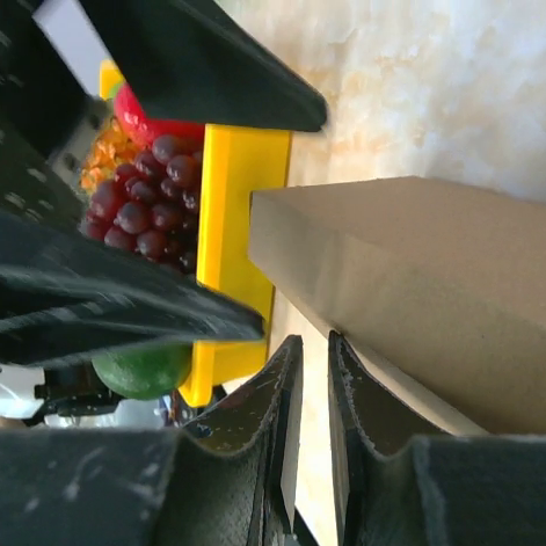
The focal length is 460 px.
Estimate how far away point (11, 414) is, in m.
0.424
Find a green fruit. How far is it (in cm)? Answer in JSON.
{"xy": [139, 373], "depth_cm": 29.4}
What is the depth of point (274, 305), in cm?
34.2
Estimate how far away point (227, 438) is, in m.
0.070
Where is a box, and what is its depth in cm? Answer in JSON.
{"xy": [541, 318], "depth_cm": 8.5}
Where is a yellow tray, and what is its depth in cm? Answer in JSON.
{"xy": [246, 161], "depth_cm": 28.7}
